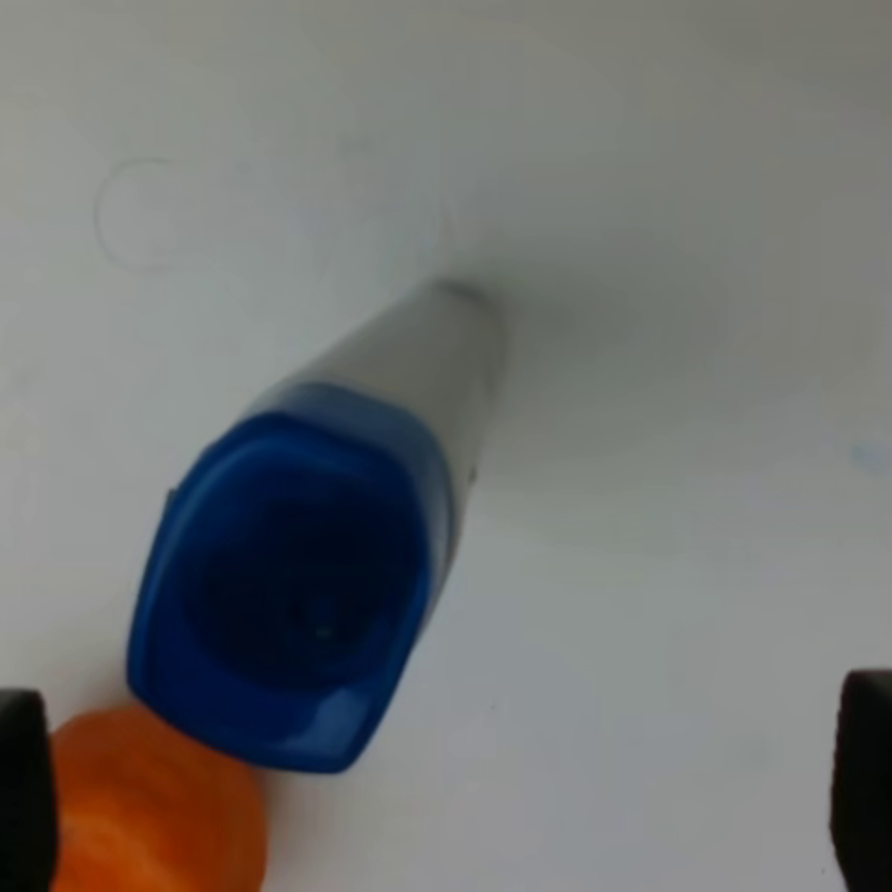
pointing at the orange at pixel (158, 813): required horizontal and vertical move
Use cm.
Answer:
5.9 centimeters to the left; 11.2 centimeters down.
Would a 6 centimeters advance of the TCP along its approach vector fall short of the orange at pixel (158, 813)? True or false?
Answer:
True.
